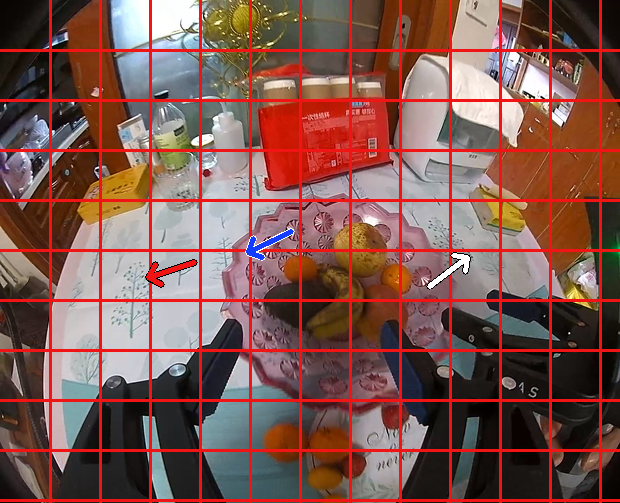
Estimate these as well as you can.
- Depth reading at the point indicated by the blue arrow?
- It's roughly 11.1 in from the lens.
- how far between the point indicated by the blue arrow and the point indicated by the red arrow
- I get 7.4 in.
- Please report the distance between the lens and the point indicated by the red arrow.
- 12.4 in.
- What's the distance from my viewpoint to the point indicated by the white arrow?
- I'd say 14.9 in.
